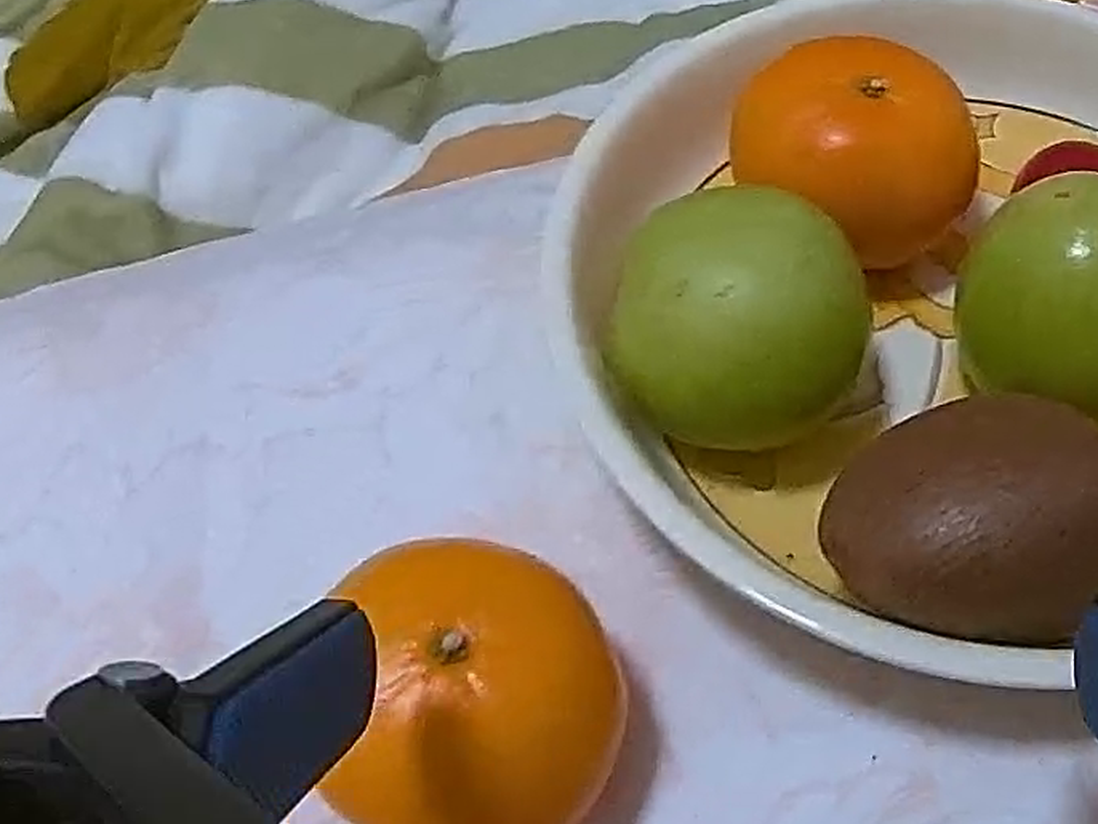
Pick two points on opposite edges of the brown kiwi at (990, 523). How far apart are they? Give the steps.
Physical size ≈ 4.5 cm
Edge pixels: (962, 639), (1023, 395)
Apparent size = sqrt((1023 - 962)^2 + (639 - 395)^2) = 252 px
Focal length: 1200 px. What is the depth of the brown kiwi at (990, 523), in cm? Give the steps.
Depth = focal length * physical size / apparent size = 1200 * 4.5 / 252 = 21.4 cm
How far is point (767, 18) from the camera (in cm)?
30.3
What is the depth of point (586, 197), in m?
0.263
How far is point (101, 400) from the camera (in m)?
0.265
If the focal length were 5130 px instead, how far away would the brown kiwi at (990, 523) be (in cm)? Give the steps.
Depth = focal length * physical size / apparent size = 5130 * 4.5 / 252 = 91.6 cm
